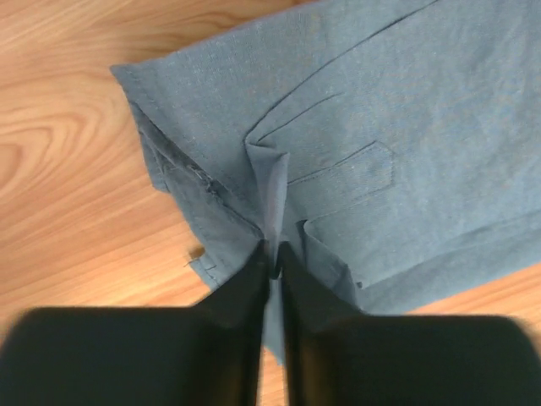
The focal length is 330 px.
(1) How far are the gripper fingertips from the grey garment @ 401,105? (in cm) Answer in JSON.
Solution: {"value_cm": 9.9}
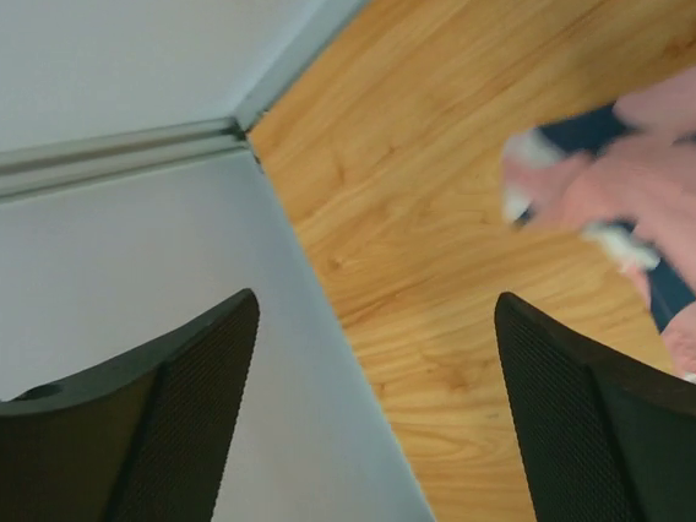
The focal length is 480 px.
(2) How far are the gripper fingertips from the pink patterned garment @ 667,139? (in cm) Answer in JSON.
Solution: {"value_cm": 17.0}
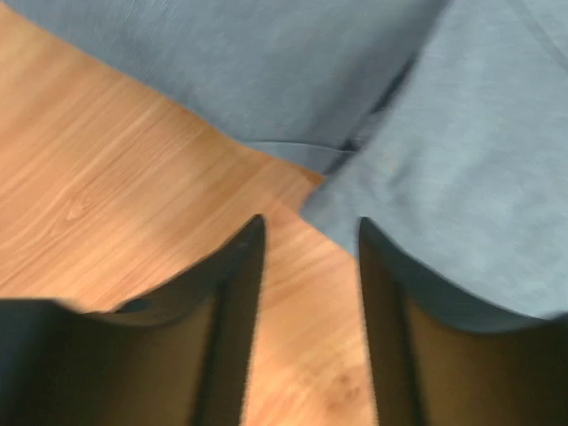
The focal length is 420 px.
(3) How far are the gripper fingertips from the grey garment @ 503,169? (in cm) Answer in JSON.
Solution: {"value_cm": 11.6}
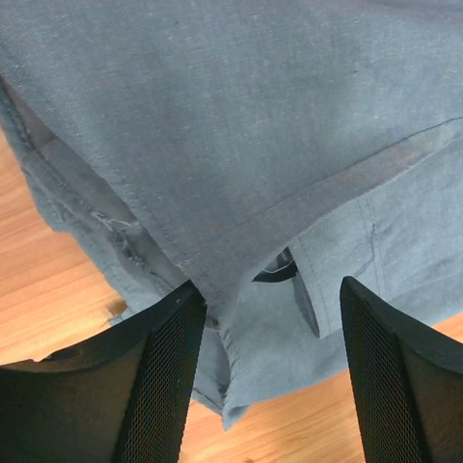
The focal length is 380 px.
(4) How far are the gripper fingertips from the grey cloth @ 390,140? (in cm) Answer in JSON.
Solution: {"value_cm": 8.0}
